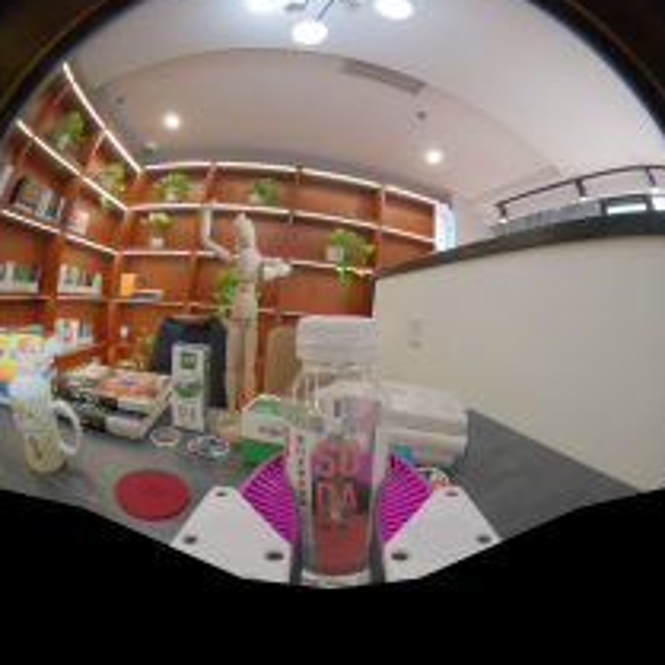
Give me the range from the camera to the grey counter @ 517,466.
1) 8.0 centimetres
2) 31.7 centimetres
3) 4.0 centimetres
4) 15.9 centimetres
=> 2
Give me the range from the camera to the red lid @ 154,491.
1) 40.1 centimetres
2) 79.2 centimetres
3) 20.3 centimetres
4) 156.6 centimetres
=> 3
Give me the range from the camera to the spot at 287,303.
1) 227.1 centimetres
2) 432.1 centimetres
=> 1
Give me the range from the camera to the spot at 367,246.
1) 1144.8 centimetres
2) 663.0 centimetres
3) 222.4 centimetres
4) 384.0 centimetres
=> 3
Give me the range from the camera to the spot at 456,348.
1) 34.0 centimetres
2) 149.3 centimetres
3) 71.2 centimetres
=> 3
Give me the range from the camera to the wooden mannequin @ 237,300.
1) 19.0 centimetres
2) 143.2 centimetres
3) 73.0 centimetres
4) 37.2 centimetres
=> 4
